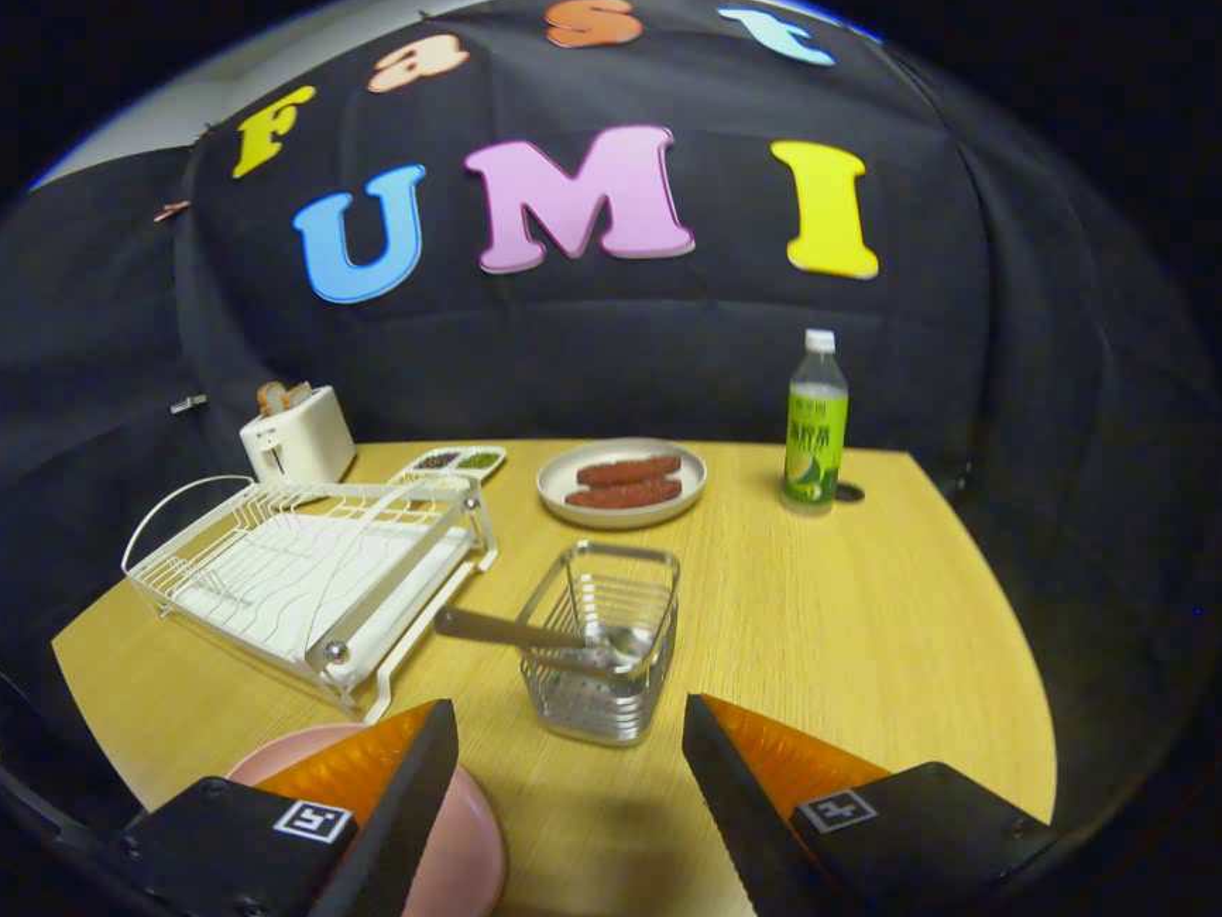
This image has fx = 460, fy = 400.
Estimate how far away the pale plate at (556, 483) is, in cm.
55.4
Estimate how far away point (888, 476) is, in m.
0.511
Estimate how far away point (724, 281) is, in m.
0.582
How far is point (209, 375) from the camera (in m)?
0.823
